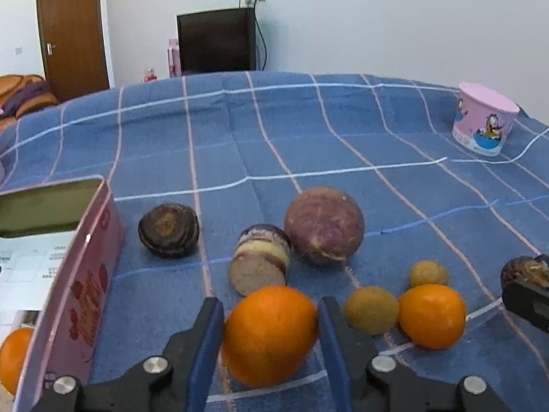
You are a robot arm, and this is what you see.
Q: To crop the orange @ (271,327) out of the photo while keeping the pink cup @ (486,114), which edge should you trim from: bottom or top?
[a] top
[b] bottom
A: [b] bottom
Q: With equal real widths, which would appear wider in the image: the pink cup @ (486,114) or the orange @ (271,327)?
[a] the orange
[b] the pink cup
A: [a] the orange
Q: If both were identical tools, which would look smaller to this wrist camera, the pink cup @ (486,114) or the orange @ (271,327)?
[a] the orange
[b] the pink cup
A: [b] the pink cup
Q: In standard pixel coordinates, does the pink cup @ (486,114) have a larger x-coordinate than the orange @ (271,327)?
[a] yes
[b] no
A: [a] yes
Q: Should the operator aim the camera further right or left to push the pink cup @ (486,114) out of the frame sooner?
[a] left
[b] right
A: [a] left
